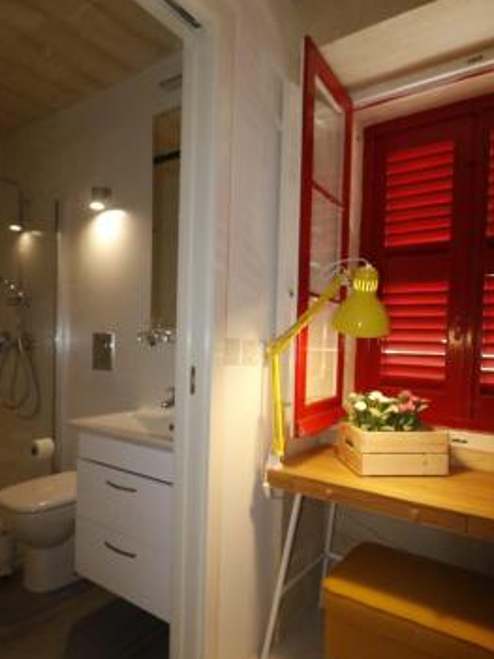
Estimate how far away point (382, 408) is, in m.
1.500
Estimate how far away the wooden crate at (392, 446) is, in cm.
142.1
